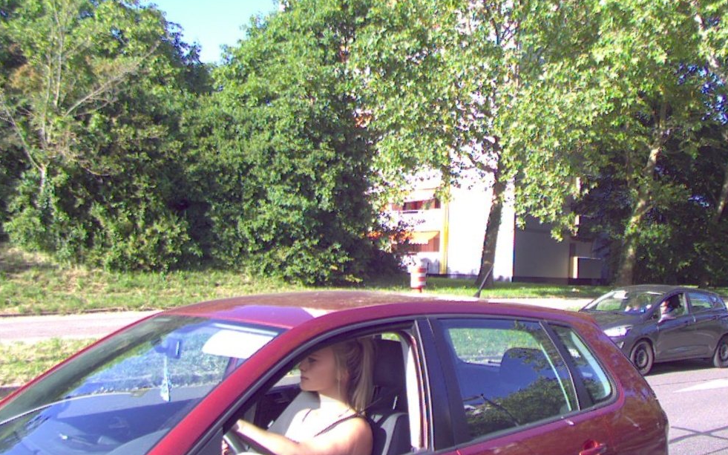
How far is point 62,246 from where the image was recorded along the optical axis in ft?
62.0

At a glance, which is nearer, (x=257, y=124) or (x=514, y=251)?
(x=257, y=124)

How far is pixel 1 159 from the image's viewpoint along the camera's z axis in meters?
20.1

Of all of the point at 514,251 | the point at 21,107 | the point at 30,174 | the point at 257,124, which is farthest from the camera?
the point at 514,251

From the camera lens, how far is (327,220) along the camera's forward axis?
77.6 ft

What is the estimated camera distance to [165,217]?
20866mm

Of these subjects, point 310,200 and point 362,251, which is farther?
point 362,251

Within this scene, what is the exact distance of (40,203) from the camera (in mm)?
19217

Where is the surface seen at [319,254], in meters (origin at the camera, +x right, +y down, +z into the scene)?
(-1.39, 0.82, 22.67)

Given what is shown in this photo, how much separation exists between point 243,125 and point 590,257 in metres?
33.7

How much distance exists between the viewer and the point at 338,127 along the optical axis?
23714 mm

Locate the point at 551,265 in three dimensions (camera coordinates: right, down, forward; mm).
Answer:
(12191, 2385, 48060)

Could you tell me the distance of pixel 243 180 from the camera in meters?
22.2

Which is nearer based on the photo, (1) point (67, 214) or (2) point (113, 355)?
(2) point (113, 355)

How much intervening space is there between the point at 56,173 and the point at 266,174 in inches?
232

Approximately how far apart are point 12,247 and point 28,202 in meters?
1.62

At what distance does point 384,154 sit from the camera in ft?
71.8

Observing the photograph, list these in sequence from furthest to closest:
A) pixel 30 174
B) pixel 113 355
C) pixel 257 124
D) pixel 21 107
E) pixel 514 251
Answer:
1. pixel 514 251
2. pixel 257 124
3. pixel 21 107
4. pixel 30 174
5. pixel 113 355

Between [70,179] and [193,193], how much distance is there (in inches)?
137

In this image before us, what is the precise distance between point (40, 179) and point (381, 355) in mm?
17798

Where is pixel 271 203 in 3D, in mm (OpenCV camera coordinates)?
(-2812, -693, 22261)

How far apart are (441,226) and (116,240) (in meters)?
30.7

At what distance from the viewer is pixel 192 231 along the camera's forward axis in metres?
22.2
